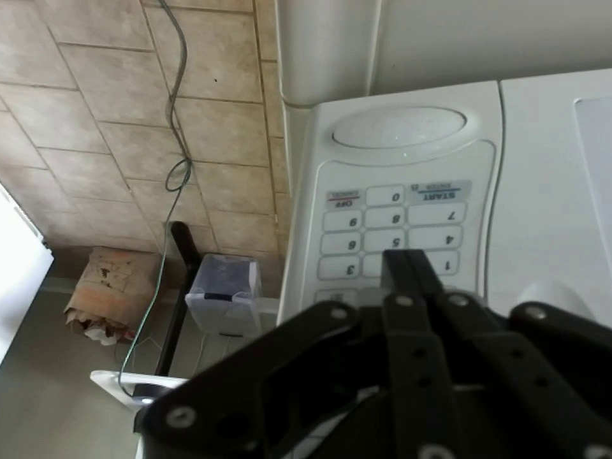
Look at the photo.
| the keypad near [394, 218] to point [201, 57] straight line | 1.365 metres |
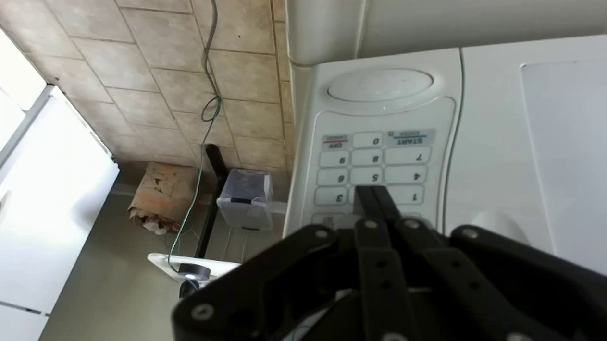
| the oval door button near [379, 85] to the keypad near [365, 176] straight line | 0.065 metres |
